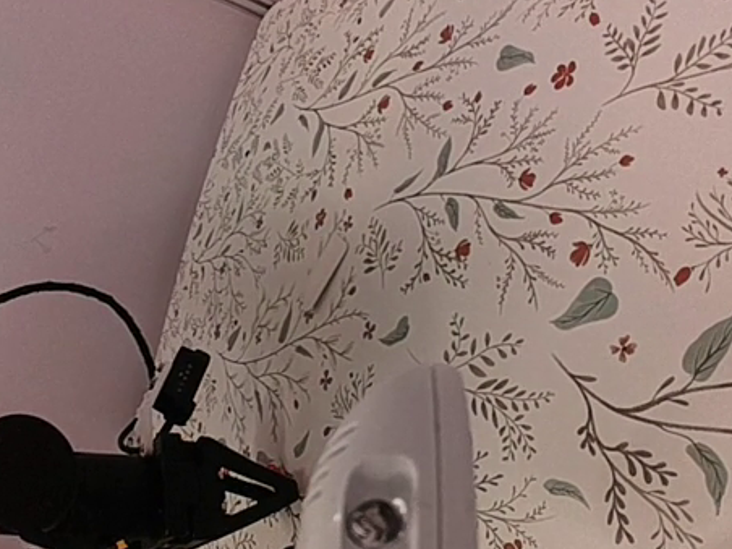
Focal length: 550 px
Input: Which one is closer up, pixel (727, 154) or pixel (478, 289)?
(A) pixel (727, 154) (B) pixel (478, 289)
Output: A
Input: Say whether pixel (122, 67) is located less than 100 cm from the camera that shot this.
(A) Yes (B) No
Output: A
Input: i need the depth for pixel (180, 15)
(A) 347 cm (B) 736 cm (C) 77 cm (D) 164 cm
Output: C
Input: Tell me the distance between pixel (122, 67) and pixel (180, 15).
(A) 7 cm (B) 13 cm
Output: B
